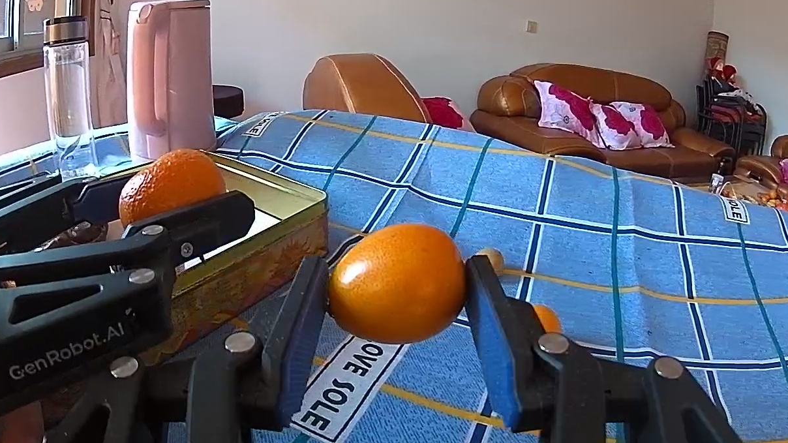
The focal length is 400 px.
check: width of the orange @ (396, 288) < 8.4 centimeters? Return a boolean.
true

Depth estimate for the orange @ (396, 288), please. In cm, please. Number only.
9.9

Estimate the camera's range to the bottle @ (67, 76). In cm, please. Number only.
36.0

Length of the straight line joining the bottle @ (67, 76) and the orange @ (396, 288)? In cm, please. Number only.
49.4

